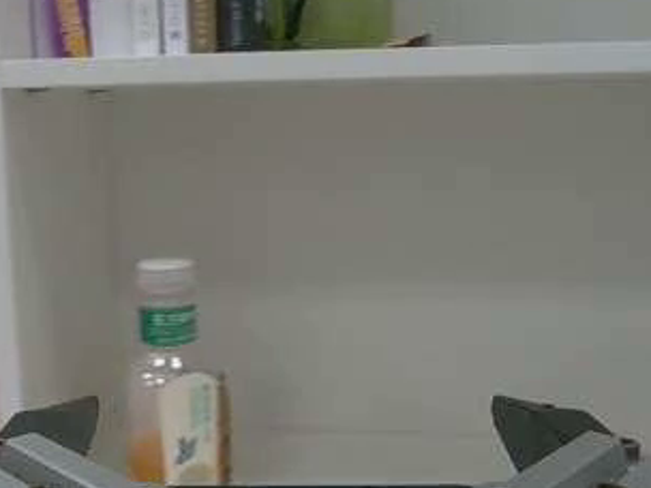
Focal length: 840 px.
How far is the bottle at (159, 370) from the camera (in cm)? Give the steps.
Actual size ~ 3.9 cm
Edge pixels: (132, 368), (185, 372)
Size in the image = sqrt((185 - 132)**2 + (372 - 368)**2) = 53 px
Distance from the camera = focal length * actual size / size in the image = 840 * 3.9 / 53 = 61.8 cm
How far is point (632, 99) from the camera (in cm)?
72.9
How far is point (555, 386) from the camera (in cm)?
77.2
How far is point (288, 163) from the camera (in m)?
0.778
